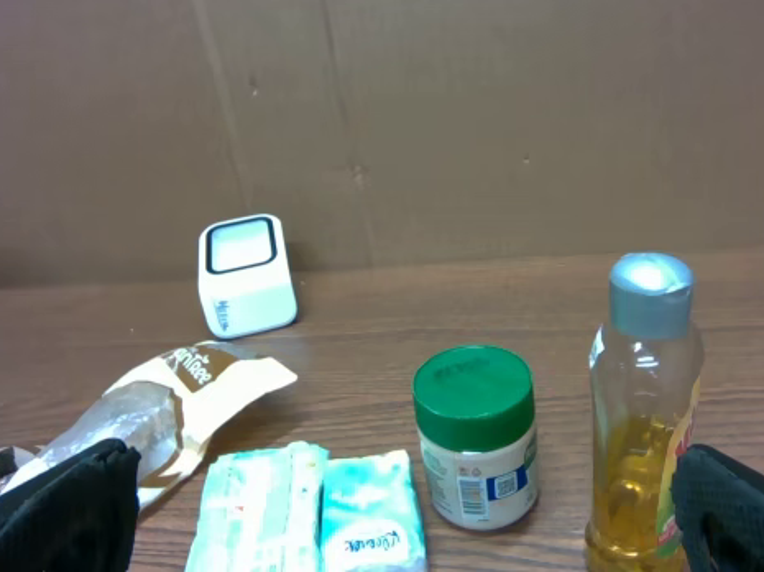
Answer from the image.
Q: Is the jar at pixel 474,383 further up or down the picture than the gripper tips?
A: Up.
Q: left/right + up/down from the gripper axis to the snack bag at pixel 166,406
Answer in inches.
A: 6.9 inches to the left, then 6.5 inches down.
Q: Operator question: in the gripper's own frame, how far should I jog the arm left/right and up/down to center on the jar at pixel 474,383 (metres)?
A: 0.028 metres to the right, then 0.097 metres down.
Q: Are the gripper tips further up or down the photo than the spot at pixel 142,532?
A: Up.
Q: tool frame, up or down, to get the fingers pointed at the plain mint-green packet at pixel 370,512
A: Down.
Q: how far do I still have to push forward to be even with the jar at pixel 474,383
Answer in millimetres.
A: 158 millimetres.
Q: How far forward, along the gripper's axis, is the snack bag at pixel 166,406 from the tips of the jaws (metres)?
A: 0.222 metres.
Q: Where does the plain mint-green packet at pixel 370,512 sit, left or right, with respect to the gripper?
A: Left.
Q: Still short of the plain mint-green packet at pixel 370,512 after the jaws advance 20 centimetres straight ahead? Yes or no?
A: No.
